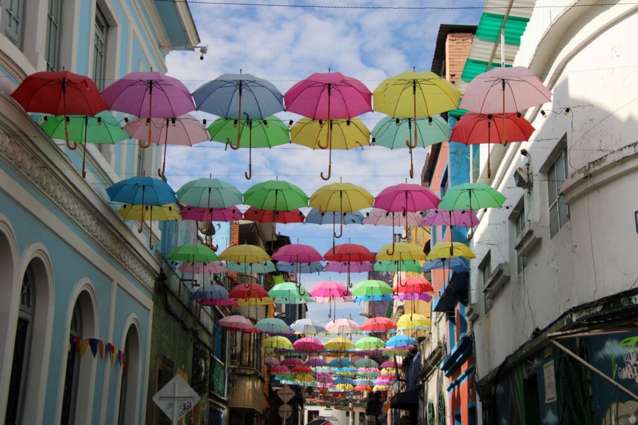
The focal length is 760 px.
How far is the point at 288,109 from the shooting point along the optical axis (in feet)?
37.8

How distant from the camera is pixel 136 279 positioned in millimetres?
17297

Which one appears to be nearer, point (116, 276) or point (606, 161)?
point (606, 161)

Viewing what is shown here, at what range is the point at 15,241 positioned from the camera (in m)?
10.4

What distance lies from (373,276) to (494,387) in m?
47.2

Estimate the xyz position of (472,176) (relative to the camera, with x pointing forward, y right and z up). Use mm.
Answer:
(20250, 4097, 964)

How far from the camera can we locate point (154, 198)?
560 inches

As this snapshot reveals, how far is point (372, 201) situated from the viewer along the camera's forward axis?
1520 cm

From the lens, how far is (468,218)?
52.7 feet

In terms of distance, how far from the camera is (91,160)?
13812 millimetres

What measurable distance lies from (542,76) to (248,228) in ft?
94.7

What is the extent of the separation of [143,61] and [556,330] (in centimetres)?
1166

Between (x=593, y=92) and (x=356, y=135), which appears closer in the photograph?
(x=593, y=92)

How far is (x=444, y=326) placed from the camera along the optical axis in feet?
89.8

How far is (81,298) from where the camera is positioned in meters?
14.1

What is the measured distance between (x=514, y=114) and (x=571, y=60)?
1.27 metres

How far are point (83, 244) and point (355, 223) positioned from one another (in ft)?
20.0

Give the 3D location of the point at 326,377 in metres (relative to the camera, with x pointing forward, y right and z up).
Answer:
(54.56, 0.56, -11.87)

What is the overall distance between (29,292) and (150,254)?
656cm

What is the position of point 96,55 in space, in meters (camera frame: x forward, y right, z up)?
(14.92, -4.38, 3.10)

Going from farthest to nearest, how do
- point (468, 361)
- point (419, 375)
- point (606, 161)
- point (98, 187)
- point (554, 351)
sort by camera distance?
1. point (419, 375)
2. point (468, 361)
3. point (98, 187)
4. point (554, 351)
5. point (606, 161)

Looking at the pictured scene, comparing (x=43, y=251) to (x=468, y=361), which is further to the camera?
(x=468, y=361)

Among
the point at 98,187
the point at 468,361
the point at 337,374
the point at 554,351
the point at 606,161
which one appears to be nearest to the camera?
the point at 606,161
